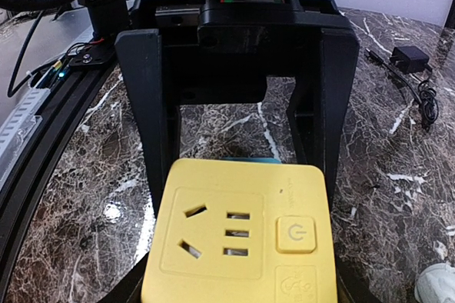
Question: Would the black adapter at pixel [410, 60] have to shift left in the image to move horizontally toward the yellow adapter at pixel [243, 244]?
Answer: yes

Question: Suppose the black adapter at pixel [410, 60] is moved to where the yellow adapter at pixel [243, 244] now sits. Which way does it go in the image, left or right?
Answer: left

